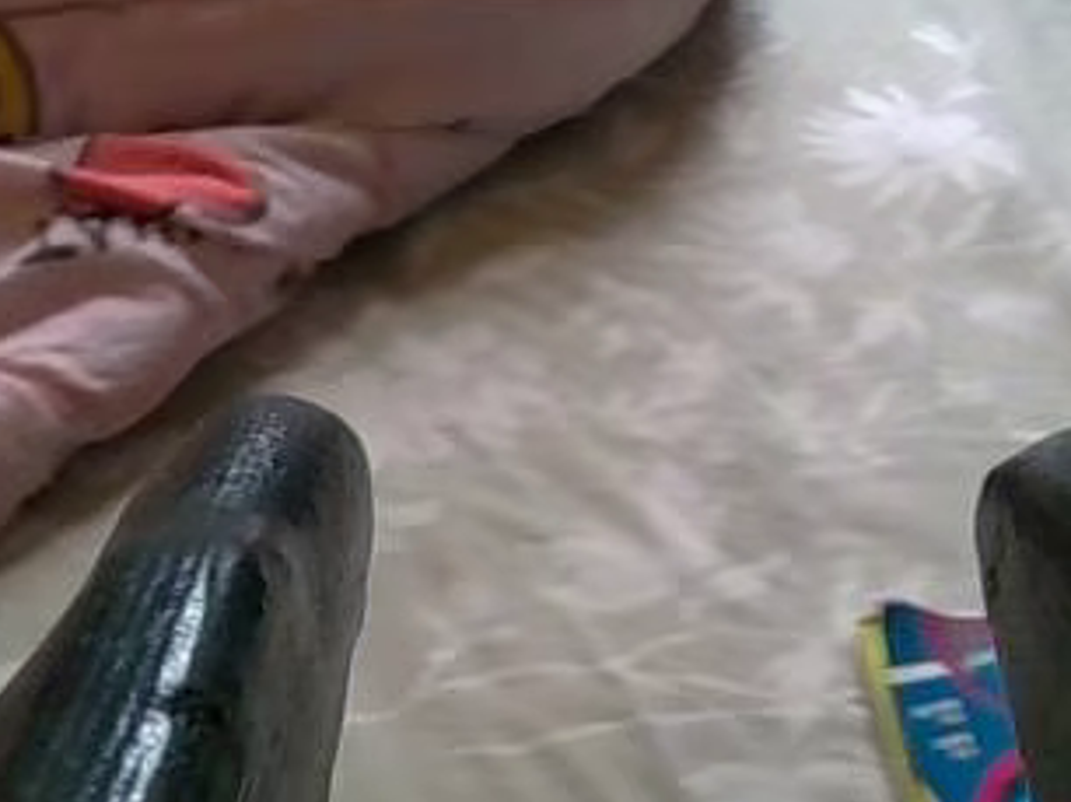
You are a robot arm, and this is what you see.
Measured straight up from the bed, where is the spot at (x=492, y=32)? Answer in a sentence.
It's 6 centimeters up.
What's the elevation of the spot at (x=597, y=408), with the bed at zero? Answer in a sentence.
It's 0 centimeters up.
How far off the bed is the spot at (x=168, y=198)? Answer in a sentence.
Its height is 5 centimeters.
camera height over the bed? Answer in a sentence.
It's 32 centimeters up.
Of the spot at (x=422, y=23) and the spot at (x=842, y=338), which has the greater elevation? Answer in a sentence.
It's the spot at (x=422, y=23).
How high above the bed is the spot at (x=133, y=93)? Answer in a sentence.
It's 5 centimeters up.
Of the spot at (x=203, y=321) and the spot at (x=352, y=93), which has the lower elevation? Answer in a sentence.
The spot at (x=203, y=321) is lower.
